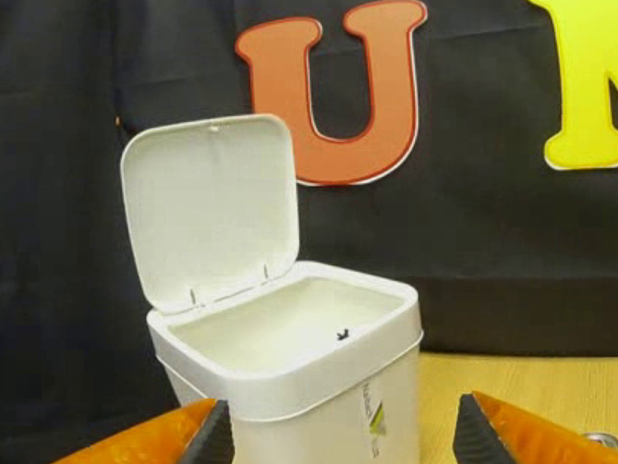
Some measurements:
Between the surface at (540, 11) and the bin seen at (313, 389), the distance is 55.8 cm.
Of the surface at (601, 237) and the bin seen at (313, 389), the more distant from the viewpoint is the surface at (601, 237).
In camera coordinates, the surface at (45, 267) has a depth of 78.5 cm.
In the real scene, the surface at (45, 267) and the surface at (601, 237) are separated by 88.8 cm, point to point.
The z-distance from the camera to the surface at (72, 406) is 83.5 cm.
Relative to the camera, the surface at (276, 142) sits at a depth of 49.9 cm.
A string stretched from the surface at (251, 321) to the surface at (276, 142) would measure 21.3 cm.
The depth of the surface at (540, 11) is 50.8 cm.
